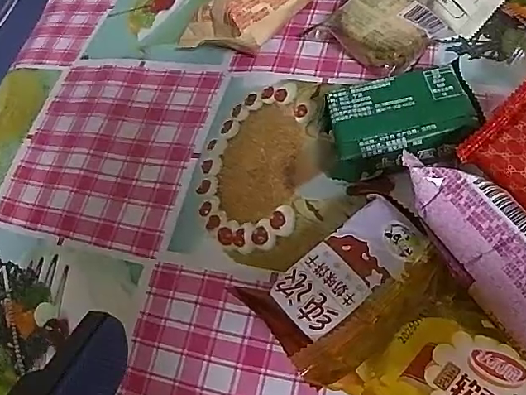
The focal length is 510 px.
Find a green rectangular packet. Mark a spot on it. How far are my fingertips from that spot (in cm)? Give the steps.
Where the fingertips would meet: at (336, 303), depth ~ 13.1 cm
Green rectangular packet: at (398, 120), depth ~ 23.6 cm
Forward = object depth - fingertip depth = 23.6 - 13.1 = 10.5 cm
Right of the fingertips ~ 2.9 cm
Down from the fingertips ~ -5.8 cm
Straight-line distance = sqrt(forward**2 + right**2 + down**2) = sqrt(10.5**2 + 2.9**2 + (-5.8)**2) = 12.3 cm
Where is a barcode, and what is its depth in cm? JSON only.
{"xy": [514, 215], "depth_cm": 17.2}
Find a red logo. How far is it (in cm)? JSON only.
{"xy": [500, 366], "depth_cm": 15.2}
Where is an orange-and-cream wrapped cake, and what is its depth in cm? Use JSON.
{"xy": [257, 0], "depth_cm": 28.3}
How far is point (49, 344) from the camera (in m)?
0.218
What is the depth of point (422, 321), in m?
0.166
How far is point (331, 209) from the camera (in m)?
0.245
